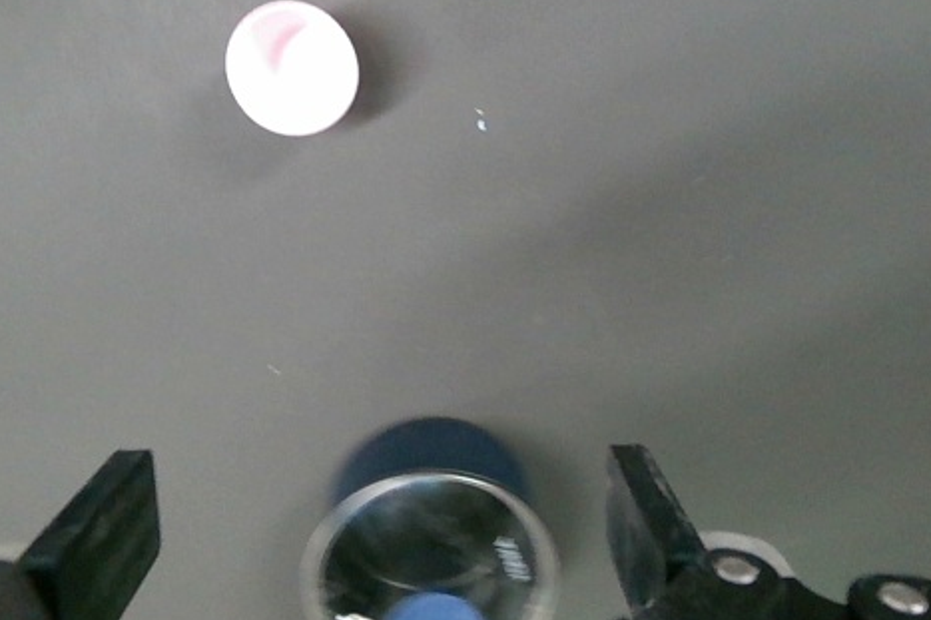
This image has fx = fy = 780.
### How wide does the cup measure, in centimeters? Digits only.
7.8

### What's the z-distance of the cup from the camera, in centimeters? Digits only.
48.5

